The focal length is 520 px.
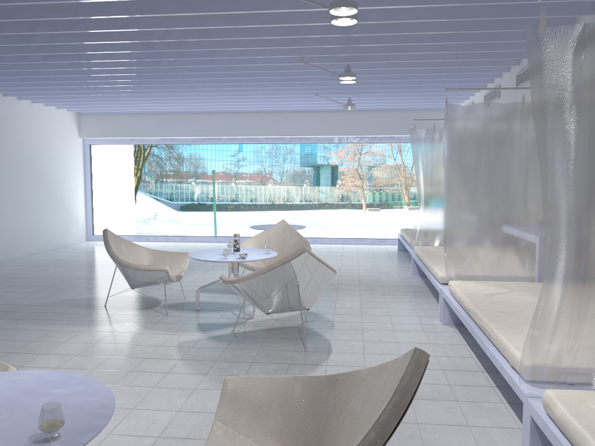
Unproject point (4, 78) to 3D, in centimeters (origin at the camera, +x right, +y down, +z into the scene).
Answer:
(-374, -185, 659)

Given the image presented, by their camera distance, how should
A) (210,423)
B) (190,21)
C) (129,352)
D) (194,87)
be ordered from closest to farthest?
(210,423)
(129,352)
(190,21)
(194,87)

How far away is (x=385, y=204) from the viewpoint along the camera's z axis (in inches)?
437

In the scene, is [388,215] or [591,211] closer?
[591,211]

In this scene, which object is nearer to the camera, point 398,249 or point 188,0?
point 188,0

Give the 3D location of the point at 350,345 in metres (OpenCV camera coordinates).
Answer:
(0.39, 0.91, 3.83)

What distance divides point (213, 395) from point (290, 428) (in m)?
1.22

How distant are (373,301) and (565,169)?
328 cm

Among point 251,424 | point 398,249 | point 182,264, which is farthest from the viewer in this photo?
point 398,249

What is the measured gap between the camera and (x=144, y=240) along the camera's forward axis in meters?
10.0

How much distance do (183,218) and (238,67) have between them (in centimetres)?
625

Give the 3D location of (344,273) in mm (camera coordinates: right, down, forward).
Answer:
(619, 657, 6737)

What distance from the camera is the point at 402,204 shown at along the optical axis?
1106 centimetres

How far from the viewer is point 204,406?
9.18 feet

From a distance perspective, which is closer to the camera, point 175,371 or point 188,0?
point 175,371

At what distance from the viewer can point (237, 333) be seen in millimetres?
4129

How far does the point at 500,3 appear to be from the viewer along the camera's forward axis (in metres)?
3.59

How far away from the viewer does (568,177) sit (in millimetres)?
2090

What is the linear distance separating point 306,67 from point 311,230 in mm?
5837

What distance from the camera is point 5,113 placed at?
25.5 feet

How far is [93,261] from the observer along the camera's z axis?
25.3ft

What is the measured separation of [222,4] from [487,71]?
3503mm

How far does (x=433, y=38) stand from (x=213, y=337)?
324 cm
